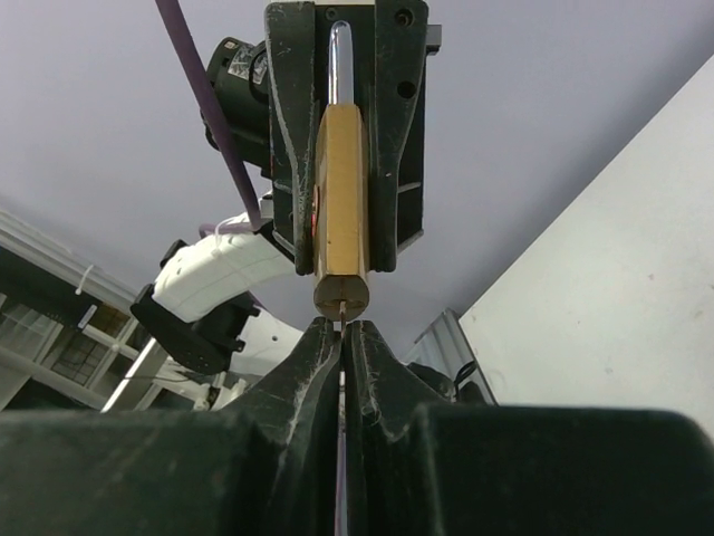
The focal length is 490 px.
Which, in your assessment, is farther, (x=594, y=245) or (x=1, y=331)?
(x=1, y=331)

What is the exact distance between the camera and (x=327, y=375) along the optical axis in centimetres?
9.7

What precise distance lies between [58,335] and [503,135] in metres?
2.975

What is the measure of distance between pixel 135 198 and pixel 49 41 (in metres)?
0.234

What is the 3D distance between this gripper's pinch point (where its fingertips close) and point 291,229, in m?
0.086

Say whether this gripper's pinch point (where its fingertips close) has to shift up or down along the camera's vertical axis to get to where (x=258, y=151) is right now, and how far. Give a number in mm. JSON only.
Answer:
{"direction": "up", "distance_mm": 93}

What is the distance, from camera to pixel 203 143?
715 mm

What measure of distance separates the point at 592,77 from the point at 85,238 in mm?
822

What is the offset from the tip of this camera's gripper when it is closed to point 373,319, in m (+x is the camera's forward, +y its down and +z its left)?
(0.723, 0.075, -0.034)

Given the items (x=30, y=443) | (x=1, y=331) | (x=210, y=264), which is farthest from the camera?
(x=1, y=331)

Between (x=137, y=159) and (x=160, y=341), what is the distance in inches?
13.18

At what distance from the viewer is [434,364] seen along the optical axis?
81.3cm

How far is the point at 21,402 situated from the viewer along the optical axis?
285.4 cm

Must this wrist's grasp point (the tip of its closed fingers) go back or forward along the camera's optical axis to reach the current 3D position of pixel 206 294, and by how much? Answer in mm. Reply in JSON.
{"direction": "forward", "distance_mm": 311}

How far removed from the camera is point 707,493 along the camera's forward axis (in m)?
0.031

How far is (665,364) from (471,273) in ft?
1.273

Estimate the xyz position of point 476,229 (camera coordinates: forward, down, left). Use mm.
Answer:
(808, -64, -200)

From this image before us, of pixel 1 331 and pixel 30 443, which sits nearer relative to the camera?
pixel 30 443

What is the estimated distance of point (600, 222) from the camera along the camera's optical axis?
2.201 ft

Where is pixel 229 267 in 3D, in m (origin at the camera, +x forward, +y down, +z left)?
(0.423, 0.000, 0.112)

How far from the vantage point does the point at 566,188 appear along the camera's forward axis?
0.783 m

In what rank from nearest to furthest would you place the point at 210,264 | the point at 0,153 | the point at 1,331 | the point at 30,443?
the point at 30,443 → the point at 210,264 → the point at 0,153 → the point at 1,331

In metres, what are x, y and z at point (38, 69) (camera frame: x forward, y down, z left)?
(0.659, -0.275, 0.441)

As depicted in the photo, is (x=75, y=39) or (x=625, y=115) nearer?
(x=75, y=39)

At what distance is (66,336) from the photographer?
2.869 meters

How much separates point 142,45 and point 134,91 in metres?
0.063

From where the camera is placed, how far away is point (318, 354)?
0.359 ft
